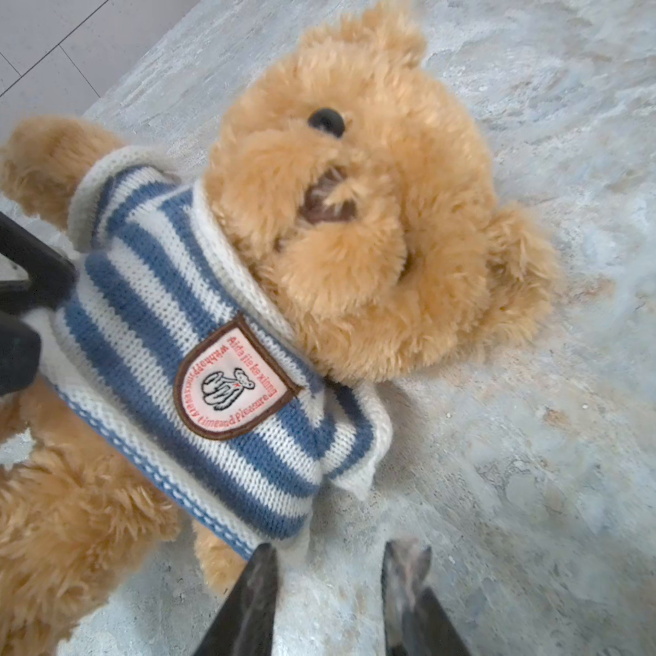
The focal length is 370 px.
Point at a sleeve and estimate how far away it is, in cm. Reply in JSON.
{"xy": [132, 174], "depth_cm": 14.4}
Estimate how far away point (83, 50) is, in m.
0.48
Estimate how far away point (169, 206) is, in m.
0.13
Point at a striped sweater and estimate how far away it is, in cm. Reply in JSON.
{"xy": [169, 358], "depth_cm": 11.8}
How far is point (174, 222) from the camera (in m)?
0.12
